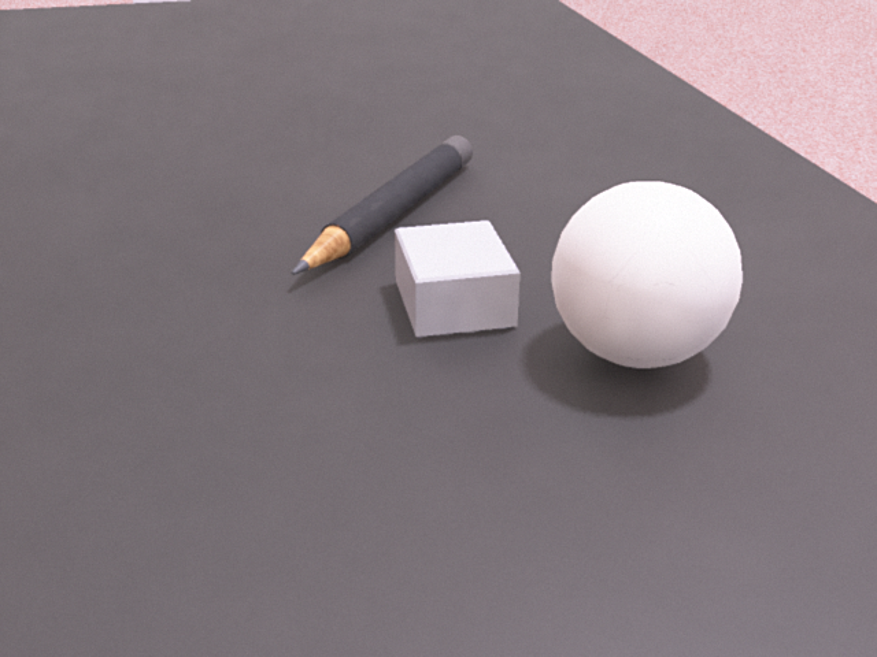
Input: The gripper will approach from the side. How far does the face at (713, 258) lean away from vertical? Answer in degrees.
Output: 33
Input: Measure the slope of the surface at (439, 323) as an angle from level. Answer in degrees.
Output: 90
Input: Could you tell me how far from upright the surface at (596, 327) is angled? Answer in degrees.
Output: 13
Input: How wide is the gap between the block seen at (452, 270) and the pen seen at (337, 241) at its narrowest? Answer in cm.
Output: 2
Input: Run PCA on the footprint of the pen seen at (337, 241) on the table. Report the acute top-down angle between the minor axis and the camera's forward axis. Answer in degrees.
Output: 64
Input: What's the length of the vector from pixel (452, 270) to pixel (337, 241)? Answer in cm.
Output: 5
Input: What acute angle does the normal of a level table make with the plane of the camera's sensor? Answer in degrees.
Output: 31
